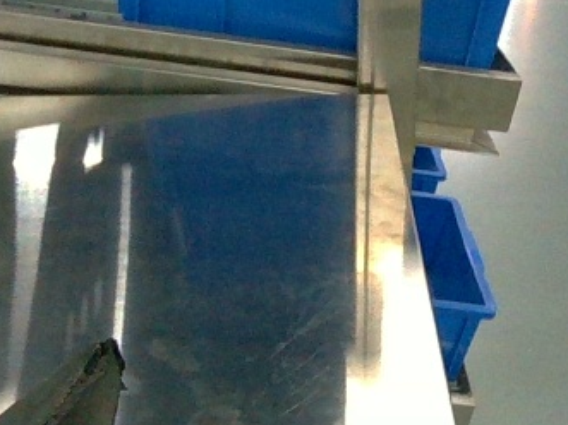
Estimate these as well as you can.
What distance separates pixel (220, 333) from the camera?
Somewhere near 0.42 meters.

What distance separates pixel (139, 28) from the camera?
Somewhere near 0.78 meters.

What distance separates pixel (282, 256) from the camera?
Somewhere near 0.49 meters.

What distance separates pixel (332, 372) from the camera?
Somewhere near 0.39 meters.

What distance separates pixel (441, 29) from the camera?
Somewhere near 0.79 meters.

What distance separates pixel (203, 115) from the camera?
Somewhere near 0.71 meters.

